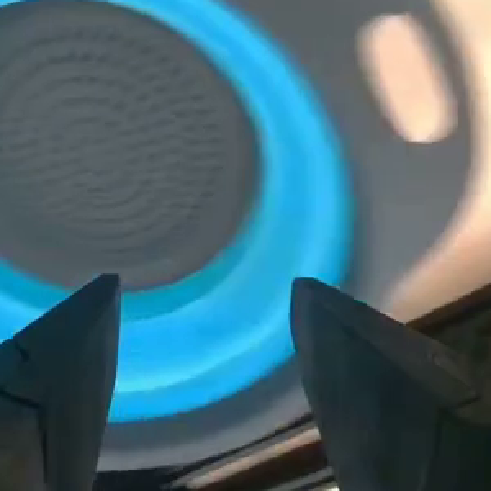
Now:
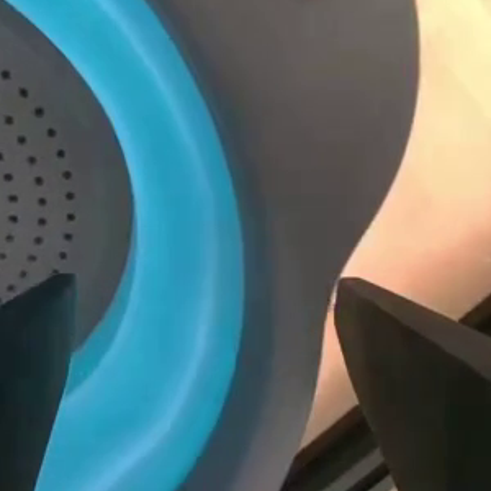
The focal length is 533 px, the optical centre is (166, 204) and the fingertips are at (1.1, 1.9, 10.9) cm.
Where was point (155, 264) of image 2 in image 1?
[276, 229]
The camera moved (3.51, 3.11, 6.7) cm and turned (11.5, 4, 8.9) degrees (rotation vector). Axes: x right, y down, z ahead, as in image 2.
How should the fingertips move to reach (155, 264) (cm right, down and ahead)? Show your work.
In image 1: (276, 229)
Lens distortion: small
Without the rotation = (276, 229) rotated by (-11.5, -4, -8.9) degrees = (251, 322)
Disparity in x = 251 - 155 = 96 px
Pixels from centre = 251 - 166 = 85 px
Depth = (focal length * move right - pixels from centre * move ahead) / disparity = (533 * 3.51 - 85 * 6.7) / 96 = (1870.83 - 569.5) / 96 = 1301.33 / 96 = 13.6 cm
Right of the camera = (x - centre x) * depth / focal length = (155 - 166) * 13.6 / 533 = -0.3 cm
Down from the camera = (y - centre y) * depth / focal length = (264 - 204) * 13.6 / 533 = 1.5 cm
Offset = (right, down, depth) - fingertips = (-0.3, 1.5, 13.6) - (1.1, 1.9, 10.9) = (-1.4, -0.4, 2.7) cm
Between the fingers? no
